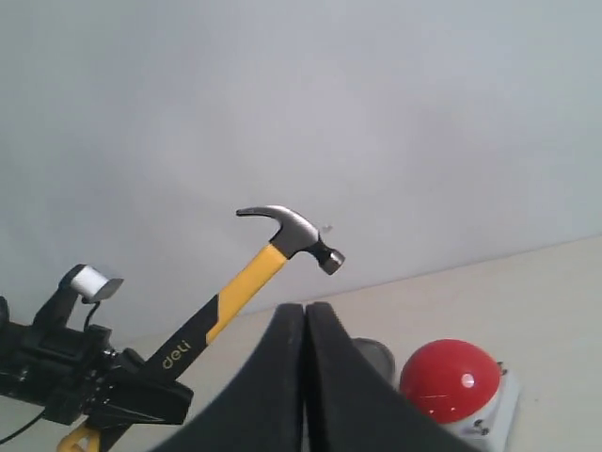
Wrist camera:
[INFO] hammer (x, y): x=249, y=283
